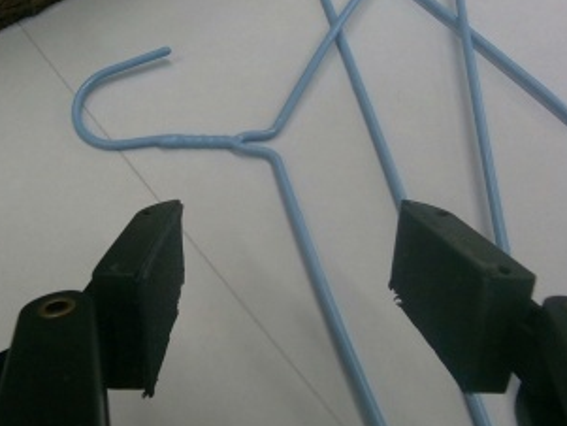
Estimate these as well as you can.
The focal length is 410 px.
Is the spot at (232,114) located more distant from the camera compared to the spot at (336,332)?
yes
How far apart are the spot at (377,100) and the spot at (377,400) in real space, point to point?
13.9 cm
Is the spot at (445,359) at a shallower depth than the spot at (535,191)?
yes
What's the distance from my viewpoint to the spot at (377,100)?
21.0 cm
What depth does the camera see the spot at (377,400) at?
15.0 cm
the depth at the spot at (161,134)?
18.9 cm
